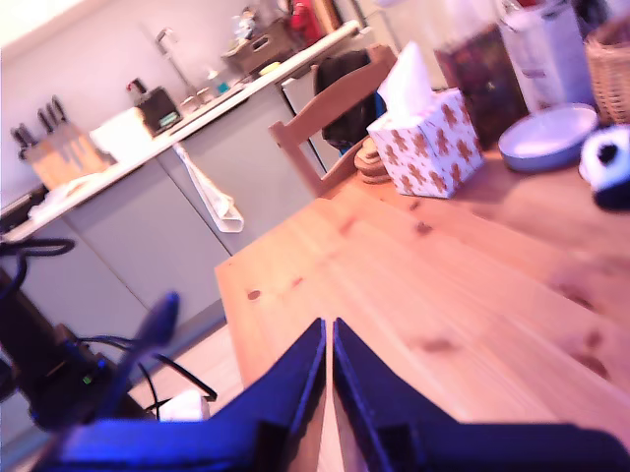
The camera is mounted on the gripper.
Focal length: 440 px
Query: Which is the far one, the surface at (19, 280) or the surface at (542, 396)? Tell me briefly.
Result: The farther one is the surface at (19, 280).
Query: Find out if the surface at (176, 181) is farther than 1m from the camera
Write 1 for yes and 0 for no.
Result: 1
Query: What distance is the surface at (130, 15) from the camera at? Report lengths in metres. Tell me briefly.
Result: Approximately 2.18m.
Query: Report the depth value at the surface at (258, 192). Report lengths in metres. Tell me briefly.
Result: Roughly 2.11m from the viewpoint.
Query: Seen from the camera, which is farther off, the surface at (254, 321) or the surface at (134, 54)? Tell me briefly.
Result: The surface at (134, 54), it's more distant.
